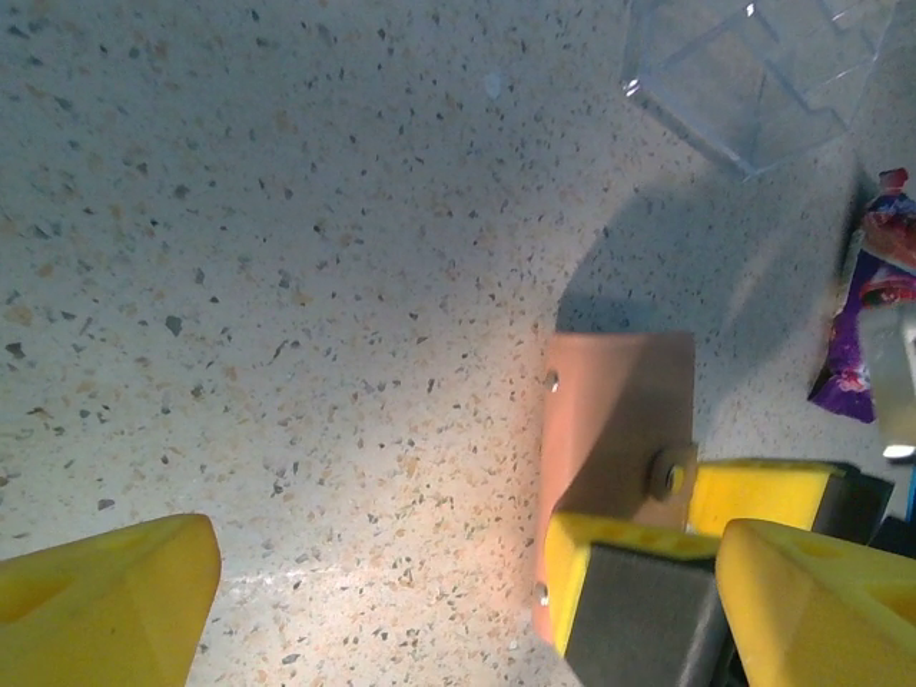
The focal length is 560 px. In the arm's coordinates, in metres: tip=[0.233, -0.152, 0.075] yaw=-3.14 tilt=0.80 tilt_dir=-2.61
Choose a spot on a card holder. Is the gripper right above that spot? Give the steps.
Card holder: at (616, 415)
Spot straight below the gripper: (297, 457)
Offset right in the image ≈ 0.101 m
Offset up in the image ≈ 0.000 m
Image right, in the arm's axes = (cos(yaw), sin(yaw)) = (cos(-3.14), sin(-3.14)) = (-1.000, -0.002)
Image up, in the arm's axes = (-sin(yaw), cos(yaw)) = (0.002, -1.000)
Move = offset right × image right + offset up × image up = 0.101 × (-1.000, -0.002) + 0.000 × (0.002, -1.000) = (-0.101, 0.000) m
Goal = tip + move = (0.233, -0.152) + (-0.101, 0.000) = (0.132, -0.152) m
Length of the move = √((-0.101)² + 0.000²) = 0.101 m
Lined up (within 0.02 m)? 0.101 ≥ 0.02, so no
